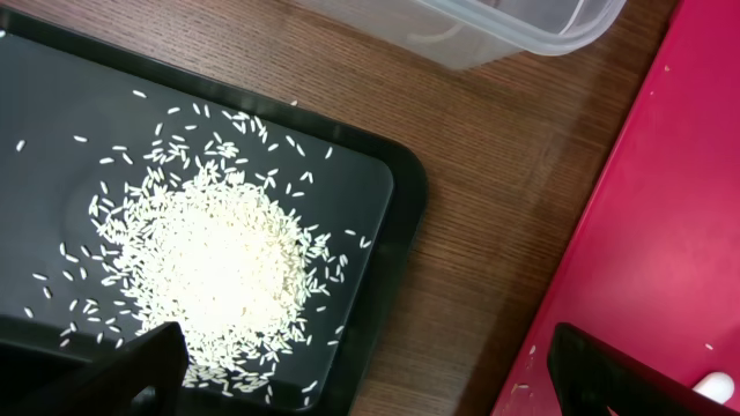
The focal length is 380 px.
Straight-line range from the fingertips to the shallow black tray located at (21, 334): 9.1 in.
To line up with the red serving tray located at (645, 287), the gripper must shift right.
